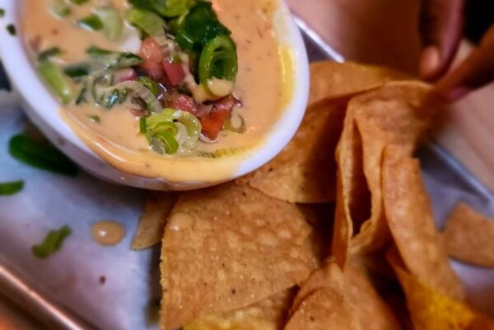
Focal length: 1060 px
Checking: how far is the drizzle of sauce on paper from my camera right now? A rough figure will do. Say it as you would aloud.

Four hundred twenty-five millimetres.

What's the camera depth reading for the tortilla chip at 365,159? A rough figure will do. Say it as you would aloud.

Four hundred thirty-six millimetres.

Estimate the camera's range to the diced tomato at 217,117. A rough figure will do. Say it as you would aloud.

Three hundred ninety-three millimetres.

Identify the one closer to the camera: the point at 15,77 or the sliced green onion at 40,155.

The point at 15,77.

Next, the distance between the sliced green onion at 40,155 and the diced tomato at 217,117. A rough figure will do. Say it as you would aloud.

Seventy-eight millimetres.

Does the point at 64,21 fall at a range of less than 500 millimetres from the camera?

Yes.

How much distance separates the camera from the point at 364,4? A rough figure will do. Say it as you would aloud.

Five hundred eleven millimetres.

